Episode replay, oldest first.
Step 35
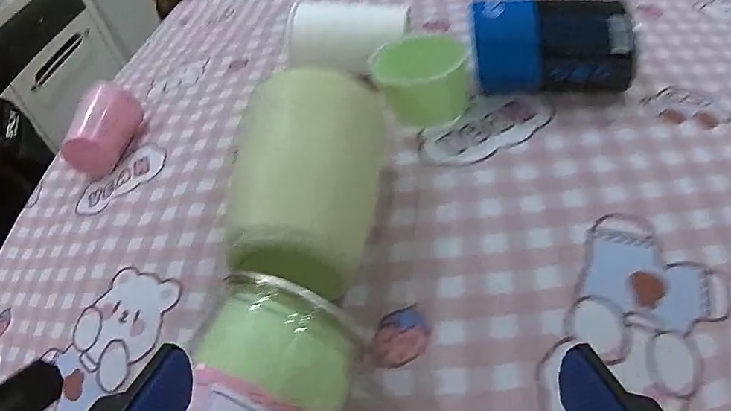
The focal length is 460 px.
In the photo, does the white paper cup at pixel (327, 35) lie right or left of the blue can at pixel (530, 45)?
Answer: Left.
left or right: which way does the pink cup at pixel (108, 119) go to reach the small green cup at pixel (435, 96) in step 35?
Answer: Right.
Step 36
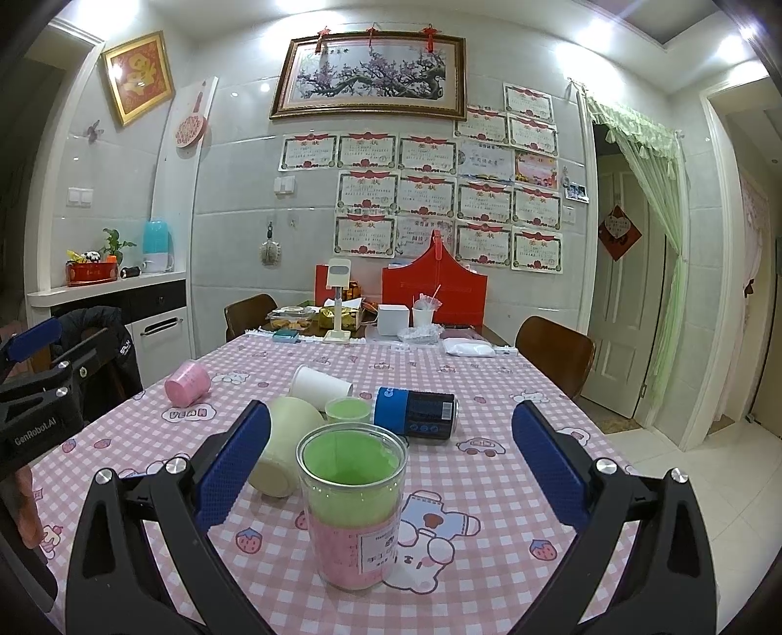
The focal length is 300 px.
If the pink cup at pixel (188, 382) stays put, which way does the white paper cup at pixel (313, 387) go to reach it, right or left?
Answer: Left.
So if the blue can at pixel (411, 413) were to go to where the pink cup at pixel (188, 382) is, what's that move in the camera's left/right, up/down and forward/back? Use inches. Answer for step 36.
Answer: Left 14.1 in, then up 0.8 in, then forward 0.7 in.
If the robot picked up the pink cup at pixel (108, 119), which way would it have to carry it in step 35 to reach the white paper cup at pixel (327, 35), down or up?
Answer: Up.
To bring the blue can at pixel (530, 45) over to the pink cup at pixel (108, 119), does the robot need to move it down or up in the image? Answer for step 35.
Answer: Down.
